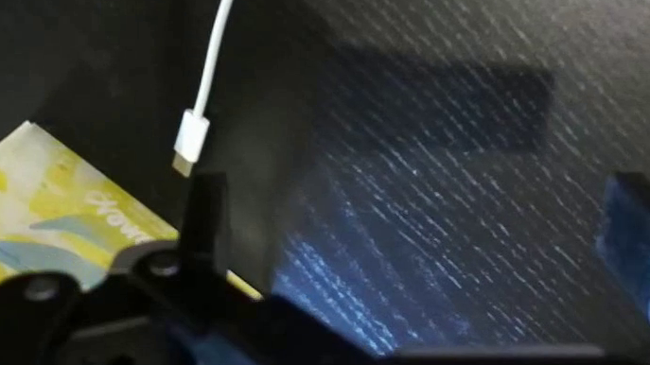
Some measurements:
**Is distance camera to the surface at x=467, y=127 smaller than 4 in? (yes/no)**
no

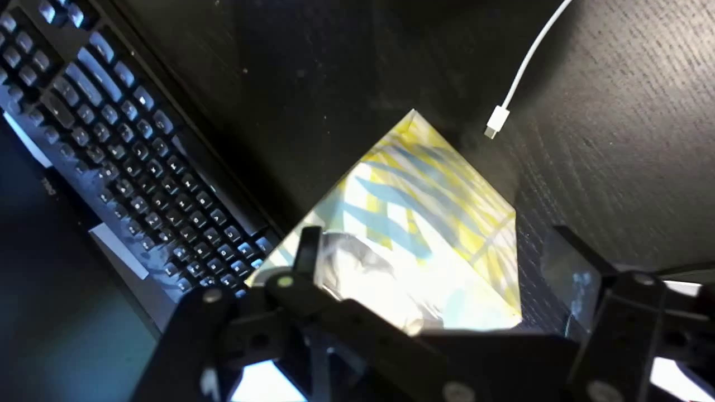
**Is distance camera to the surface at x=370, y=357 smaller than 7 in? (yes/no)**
yes

